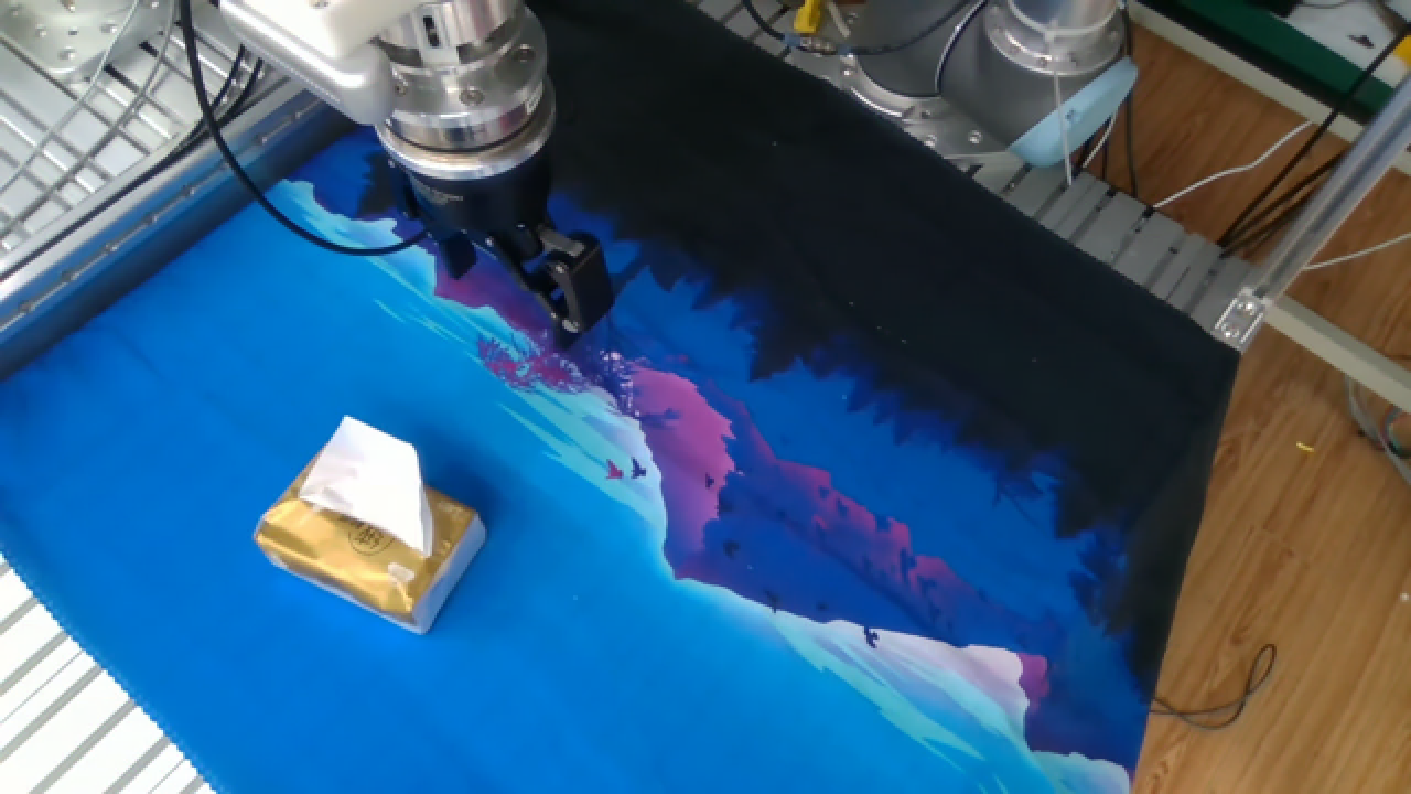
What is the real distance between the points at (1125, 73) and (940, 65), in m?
0.16
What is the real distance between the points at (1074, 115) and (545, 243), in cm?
51.6
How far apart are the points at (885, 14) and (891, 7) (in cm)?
1.2
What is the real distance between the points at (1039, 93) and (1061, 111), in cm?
2.4
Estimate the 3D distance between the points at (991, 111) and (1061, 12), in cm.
12.6
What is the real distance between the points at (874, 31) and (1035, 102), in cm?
18.4
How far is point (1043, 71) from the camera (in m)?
0.83
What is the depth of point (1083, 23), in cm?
78.5
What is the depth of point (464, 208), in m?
0.51
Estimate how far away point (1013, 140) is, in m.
0.90
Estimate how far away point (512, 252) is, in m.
0.56
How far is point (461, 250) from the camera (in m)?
0.64
